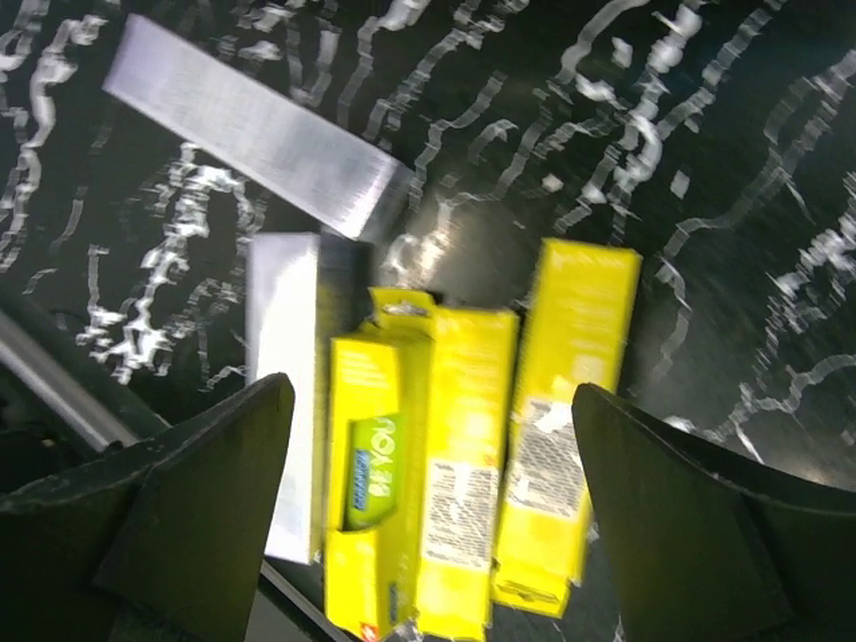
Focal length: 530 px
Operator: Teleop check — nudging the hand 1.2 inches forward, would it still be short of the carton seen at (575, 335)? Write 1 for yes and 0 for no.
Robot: 1
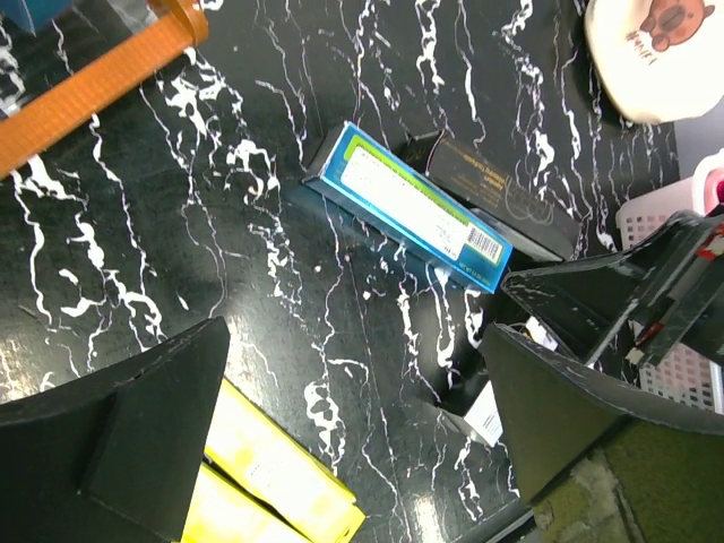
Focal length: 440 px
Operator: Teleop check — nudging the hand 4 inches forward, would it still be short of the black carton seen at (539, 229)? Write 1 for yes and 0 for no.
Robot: 1
